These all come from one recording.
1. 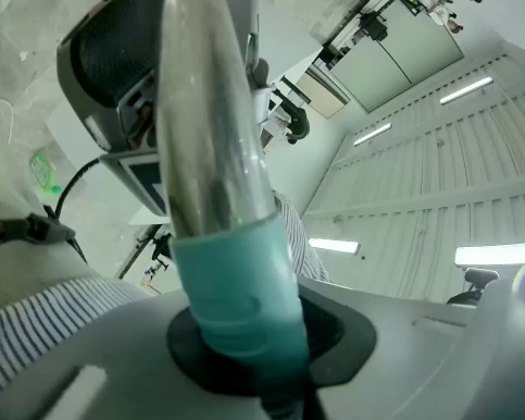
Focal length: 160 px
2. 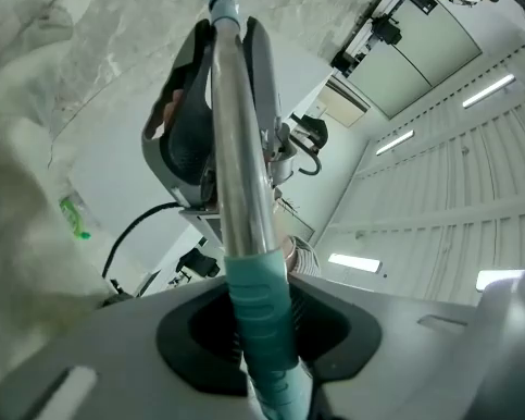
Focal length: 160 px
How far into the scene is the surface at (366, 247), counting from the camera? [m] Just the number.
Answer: 2.60
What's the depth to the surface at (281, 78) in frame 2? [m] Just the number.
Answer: 0.70
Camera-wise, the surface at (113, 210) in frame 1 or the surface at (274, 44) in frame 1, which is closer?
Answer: surface at (113, 210) in frame 1
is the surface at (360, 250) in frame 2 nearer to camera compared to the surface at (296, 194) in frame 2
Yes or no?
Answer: Yes.
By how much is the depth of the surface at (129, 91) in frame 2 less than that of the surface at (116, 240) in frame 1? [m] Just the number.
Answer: 2.20
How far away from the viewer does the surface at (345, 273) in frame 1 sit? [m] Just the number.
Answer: 2.31
